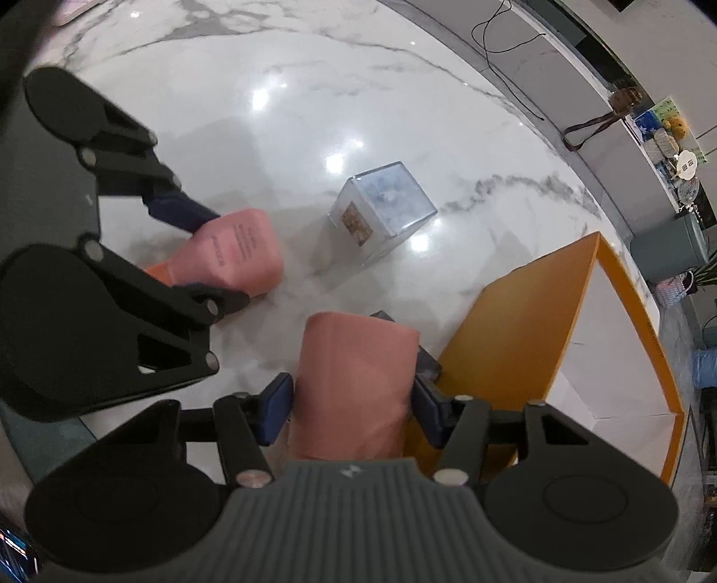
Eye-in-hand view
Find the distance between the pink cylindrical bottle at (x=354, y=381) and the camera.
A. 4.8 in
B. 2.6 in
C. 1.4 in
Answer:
A
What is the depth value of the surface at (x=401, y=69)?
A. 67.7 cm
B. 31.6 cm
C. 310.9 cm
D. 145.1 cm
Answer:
B
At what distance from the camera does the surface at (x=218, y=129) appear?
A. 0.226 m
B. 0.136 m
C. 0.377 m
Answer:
A
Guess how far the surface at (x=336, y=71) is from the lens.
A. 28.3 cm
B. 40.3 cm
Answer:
A
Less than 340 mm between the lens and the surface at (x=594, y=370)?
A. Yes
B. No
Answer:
A
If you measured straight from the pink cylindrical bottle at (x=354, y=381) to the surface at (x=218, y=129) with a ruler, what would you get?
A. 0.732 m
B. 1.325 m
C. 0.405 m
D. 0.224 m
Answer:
D
